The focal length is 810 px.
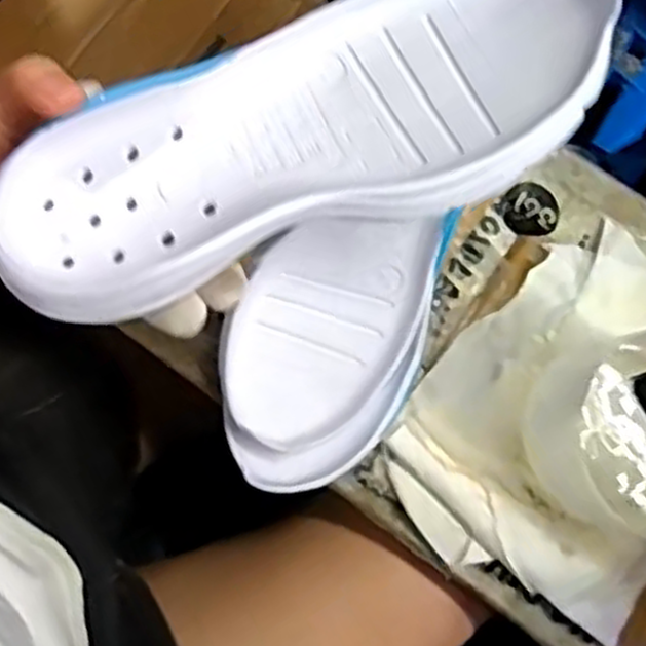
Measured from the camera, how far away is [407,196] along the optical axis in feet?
0.96

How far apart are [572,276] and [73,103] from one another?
0.29 meters

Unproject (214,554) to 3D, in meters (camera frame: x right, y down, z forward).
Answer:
(-0.073, 0.149, 0.550)

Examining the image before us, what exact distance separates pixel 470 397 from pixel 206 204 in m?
0.21

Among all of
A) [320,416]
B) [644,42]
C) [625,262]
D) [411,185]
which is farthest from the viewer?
[644,42]

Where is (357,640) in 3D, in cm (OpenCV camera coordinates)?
(1.8, 17.6, 48.5)

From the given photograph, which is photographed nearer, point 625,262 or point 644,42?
point 625,262

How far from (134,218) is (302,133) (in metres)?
0.07

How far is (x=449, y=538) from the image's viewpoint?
0.44 m

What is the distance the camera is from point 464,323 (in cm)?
45.9

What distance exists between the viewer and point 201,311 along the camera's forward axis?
12.06 inches

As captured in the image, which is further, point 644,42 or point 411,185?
point 644,42

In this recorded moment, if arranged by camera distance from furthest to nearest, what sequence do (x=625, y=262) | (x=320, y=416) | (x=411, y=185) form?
1. (x=625, y=262)
2. (x=320, y=416)
3. (x=411, y=185)

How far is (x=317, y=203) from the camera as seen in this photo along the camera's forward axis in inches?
11.31

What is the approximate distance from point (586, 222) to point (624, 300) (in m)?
0.05

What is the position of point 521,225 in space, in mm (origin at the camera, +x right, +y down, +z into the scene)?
(113, -58, 471)

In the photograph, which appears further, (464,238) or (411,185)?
(464,238)

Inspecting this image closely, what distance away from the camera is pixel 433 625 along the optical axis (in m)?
0.49

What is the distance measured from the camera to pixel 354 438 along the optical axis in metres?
0.42

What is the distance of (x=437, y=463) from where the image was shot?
0.43 metres

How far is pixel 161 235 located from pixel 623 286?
278 mm

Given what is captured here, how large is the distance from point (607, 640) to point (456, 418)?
0.13 meters

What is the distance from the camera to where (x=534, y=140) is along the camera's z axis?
0.29m
